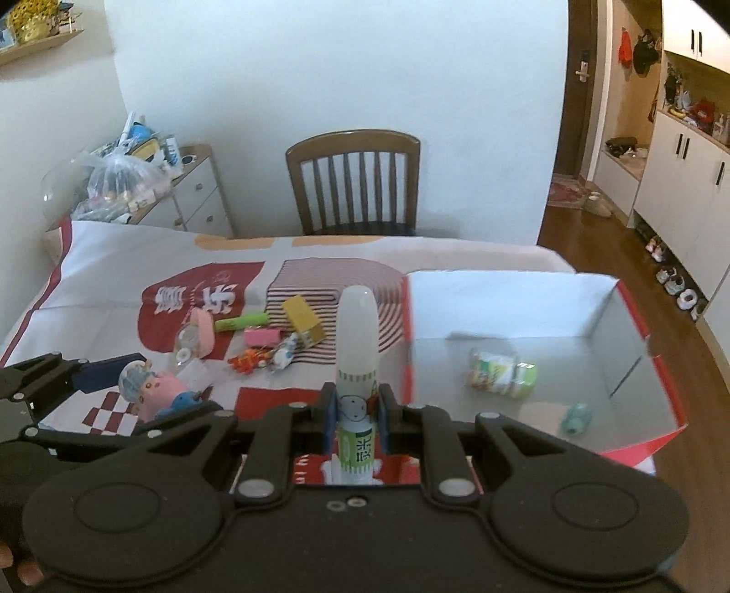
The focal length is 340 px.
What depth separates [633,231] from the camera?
1.900 meters

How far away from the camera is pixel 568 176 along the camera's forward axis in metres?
2.469

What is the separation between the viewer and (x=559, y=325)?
0.395m

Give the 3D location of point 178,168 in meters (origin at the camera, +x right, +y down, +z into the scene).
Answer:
(-0.597, -0.476, 0.940)

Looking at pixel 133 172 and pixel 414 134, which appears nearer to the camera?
pixel 133 172

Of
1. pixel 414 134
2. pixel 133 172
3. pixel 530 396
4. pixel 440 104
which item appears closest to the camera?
pixel 530 396

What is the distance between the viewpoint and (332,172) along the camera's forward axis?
1136 millimetres

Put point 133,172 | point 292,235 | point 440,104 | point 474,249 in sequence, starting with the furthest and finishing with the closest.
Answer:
point 292,235
point 440,104
point 133,172
point 474,249

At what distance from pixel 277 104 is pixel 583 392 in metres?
1.171

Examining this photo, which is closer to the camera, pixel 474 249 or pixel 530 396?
pixel 530 396

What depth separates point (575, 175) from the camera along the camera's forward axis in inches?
96.60

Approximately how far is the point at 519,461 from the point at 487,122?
1206 millimetres

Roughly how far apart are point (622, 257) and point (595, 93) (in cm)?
145.7

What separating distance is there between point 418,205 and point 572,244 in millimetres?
1273

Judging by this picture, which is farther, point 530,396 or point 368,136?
point 368,136

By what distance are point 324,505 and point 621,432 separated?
422 millimetres

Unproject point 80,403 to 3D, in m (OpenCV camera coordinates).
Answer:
(-0.436, 0.143, 0.385)

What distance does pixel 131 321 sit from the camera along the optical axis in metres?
0.501

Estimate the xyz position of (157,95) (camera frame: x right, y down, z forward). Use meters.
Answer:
(-0.767, -0.824, 0.925)

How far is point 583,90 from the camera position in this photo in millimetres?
1898

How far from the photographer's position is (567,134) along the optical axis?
2.219m

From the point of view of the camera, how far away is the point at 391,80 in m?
0.909

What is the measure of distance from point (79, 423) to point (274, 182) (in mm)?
1079
